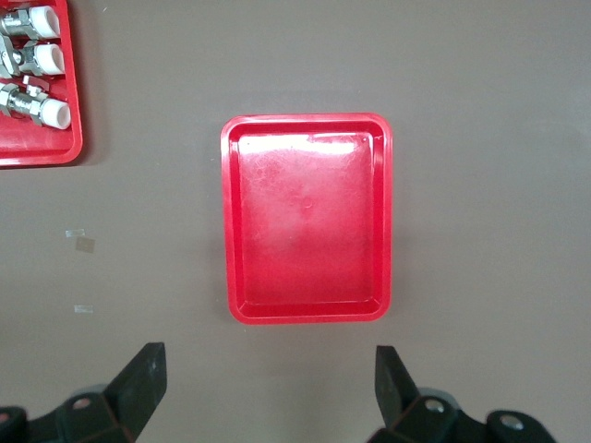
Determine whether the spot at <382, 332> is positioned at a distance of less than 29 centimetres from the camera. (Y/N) N
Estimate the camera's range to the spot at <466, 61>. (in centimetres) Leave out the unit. 56.1
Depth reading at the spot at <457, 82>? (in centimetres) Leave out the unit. 56.6
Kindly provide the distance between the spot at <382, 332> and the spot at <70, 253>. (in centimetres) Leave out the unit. 54.7
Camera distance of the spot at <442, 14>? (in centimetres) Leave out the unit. 55.1
